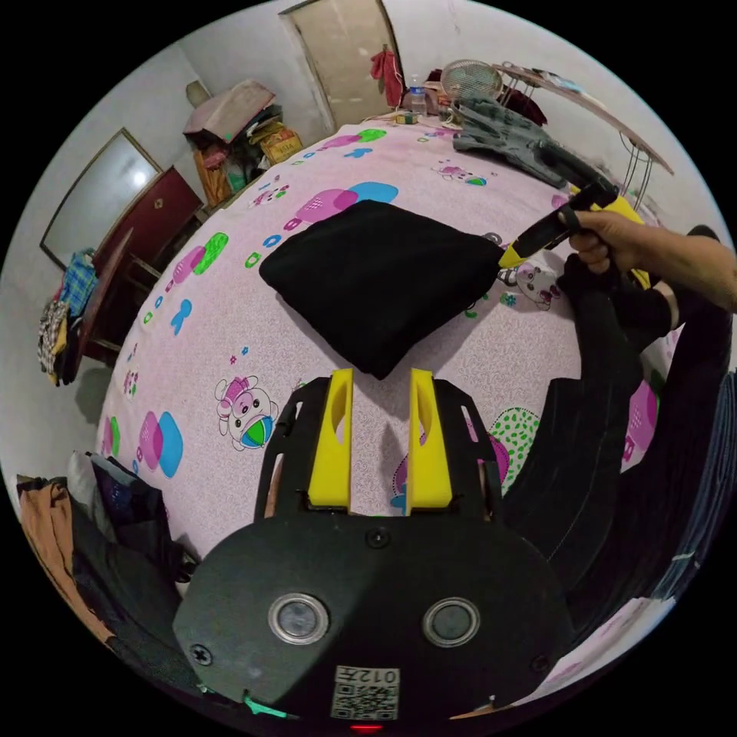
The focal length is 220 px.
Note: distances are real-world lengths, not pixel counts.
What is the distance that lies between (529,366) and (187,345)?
725 millimetres

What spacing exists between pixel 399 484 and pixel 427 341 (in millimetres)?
221

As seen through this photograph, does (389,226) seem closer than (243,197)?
Yes

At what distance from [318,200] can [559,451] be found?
0.76 meters

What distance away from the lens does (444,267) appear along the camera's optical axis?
0.27m

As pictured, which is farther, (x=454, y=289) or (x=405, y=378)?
(x=405, y=378)

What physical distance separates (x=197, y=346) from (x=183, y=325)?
12.2 cm

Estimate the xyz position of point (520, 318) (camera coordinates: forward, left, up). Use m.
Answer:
(0.314, -0.254, 0.093)

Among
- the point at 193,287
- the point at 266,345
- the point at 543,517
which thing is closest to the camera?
the point at 543,517

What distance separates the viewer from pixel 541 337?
0.30m

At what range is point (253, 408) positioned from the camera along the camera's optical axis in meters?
0.35

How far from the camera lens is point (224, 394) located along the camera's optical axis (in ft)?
1.20

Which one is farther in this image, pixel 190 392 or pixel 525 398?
pixel 190 392

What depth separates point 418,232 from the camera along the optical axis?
29.8cm

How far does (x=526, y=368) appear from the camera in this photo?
29.4 centimetres

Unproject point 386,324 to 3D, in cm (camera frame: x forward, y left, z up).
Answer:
(26.2, -1.7, 6.0)

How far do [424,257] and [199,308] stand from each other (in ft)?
1.80

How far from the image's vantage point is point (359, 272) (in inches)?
11.24

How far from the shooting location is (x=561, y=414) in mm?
245

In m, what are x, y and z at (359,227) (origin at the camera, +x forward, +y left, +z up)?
(0.317, 0.022, 0.245)

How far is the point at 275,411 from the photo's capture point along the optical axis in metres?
0.34

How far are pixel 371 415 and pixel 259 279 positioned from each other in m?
0.38

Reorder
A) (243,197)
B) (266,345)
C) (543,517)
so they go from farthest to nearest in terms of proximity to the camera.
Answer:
(243,197)
(266,345)
(543,517)
